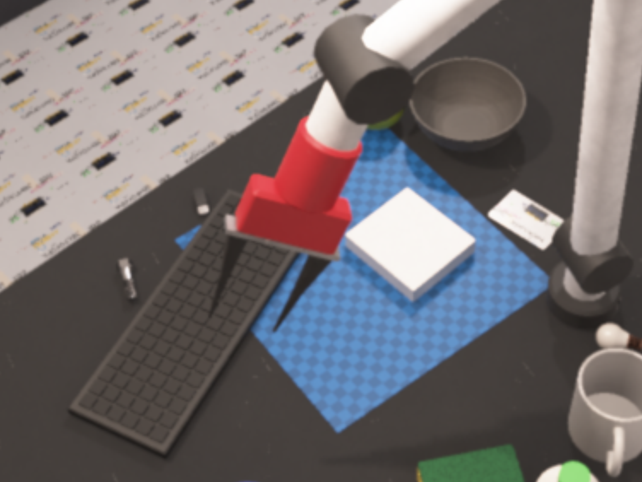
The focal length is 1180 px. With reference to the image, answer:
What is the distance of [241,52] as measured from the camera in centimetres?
272.7

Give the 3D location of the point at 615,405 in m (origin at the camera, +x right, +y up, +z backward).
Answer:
(0.328, -0.183, -1.319)

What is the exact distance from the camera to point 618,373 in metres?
1.293

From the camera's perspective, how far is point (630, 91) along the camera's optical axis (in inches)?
42.94

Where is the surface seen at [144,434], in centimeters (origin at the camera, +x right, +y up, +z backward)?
(-19.4, -21.3, -131.1)

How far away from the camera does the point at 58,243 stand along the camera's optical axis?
2.406 metres

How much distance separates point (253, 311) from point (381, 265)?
0.538 feet

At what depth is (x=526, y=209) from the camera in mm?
1499

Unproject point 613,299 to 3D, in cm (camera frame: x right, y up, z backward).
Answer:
(33.9, -6.8, -136.7)

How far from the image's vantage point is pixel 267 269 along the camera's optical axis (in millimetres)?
1439

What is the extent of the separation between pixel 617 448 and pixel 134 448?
20.53 inches

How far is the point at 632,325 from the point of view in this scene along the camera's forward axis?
138.7 centimetres

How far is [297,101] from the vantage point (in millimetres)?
1635

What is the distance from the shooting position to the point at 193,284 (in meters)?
1.430
